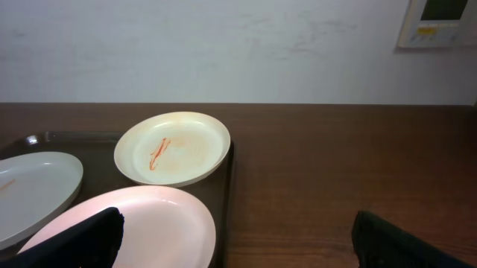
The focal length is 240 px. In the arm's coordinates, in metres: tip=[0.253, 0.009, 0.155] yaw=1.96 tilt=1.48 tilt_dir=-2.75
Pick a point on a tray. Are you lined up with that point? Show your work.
Tray: at (228, 167)
Spot straight below the gripper: below the picture
Gap right in the picture ≈ -0.019 m
Gap up in the picture ≈ 0.244 m
Picture right, in the arm's axes = (cos(yaw), sin(yaw)) = (cos(1.96), sin(1.96)) = (-0.379, 0.925)
Picture up, in the arm's axes = (-sin(yaw), cos(yaw)) = (-0.925, -0.379)
Move = gap right × picture right + gap up × picture up = -0.019 × (-0.379, 0.925) + 0.244 × (-0.925, -0.379) = (-0.218, -0.110) m
Goal = tip + move = (0.253, 0.009) + (-0.218, -0.110) = (0.035, -0.101) m
Length of the move = √((-0.218)² + (-0.110)²) = 0.244 m
Lined up (within 0.02 m)? 0.244 ≥ 0.02, so no
